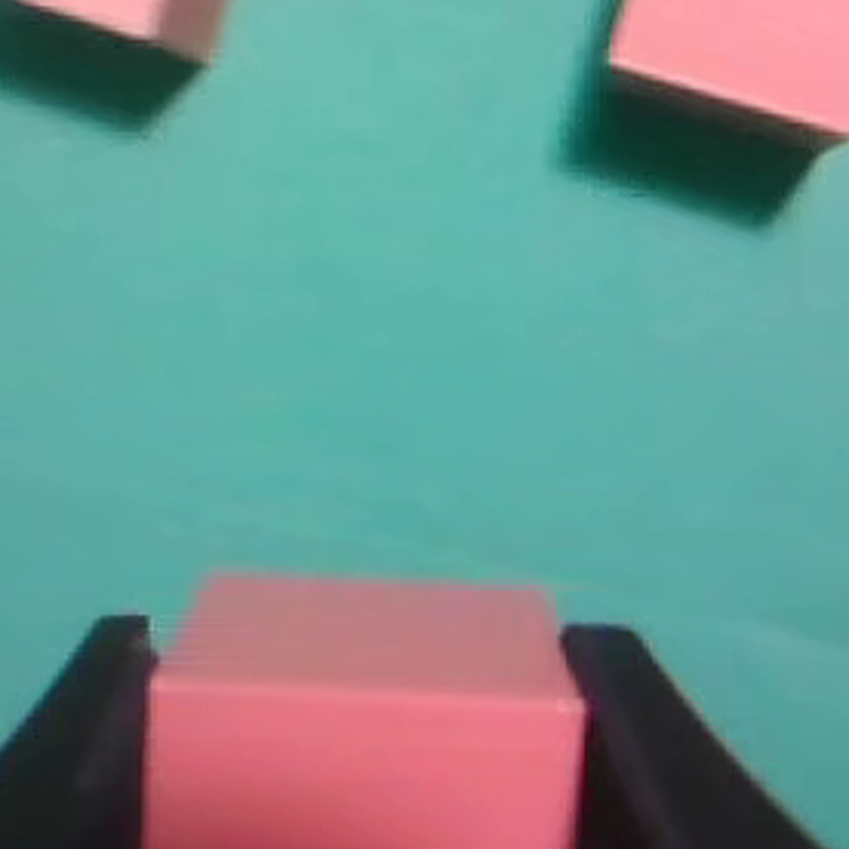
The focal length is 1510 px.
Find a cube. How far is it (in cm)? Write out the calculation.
Location: (364, 742)
Edges: (146, 826), (570, 843)
Apparent size = sqrt((570 - 146)^2 + (843 - 826)^2) = 424 px
True size: about 2.9 cm
Distance from the camera = focal length * true size / apparent size = 1510 * 2.9 / 424 = 10.3 cm
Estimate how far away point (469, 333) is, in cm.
21.9
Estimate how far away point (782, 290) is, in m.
0.213
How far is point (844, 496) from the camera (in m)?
0.216
